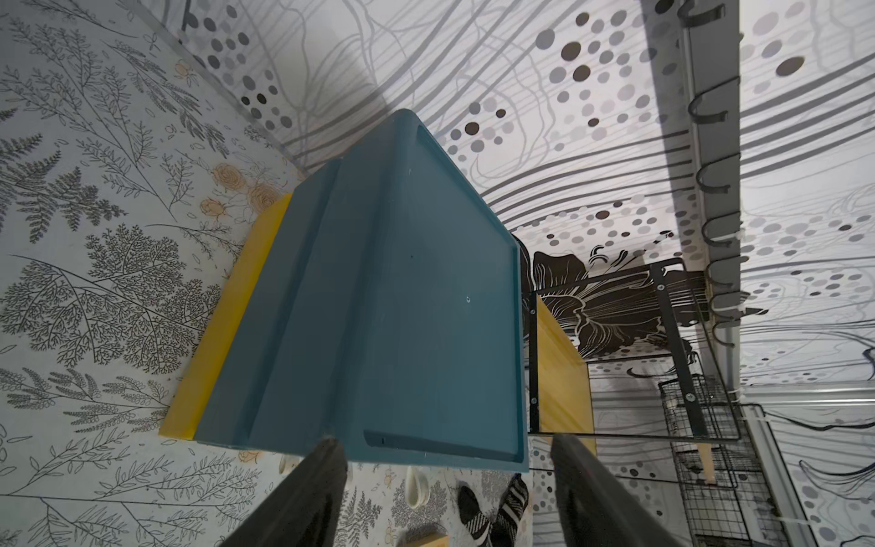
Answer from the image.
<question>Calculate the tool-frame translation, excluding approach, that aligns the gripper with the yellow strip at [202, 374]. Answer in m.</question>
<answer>0.179 to the left; 0.076 down</answer>
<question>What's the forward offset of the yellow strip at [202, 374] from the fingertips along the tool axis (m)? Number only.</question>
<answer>0.110</answer>
